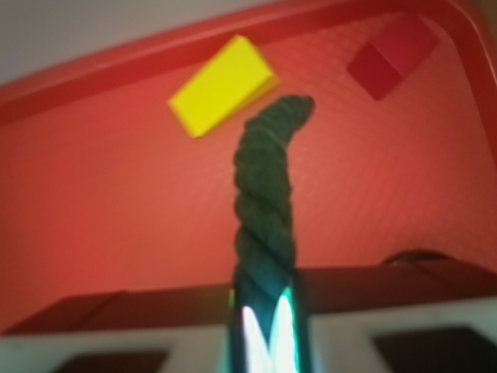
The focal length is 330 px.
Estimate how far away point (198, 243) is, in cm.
20.8
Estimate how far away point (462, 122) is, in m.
0.220
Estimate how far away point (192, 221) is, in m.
0.207
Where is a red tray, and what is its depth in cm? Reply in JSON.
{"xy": [95, 196], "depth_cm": 20.3}
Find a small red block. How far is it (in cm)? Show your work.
Position in the image: (395, 52)
Edges: (376, 36), (409, 73)
Span in the image = √((409 − 376)² + (73 − 36)²) = 50 px
Actual span ≈ 3.0 cm
Depth = focal length × actual span / span in the image = 330 × 3.0 / 50 = 19.8 cm
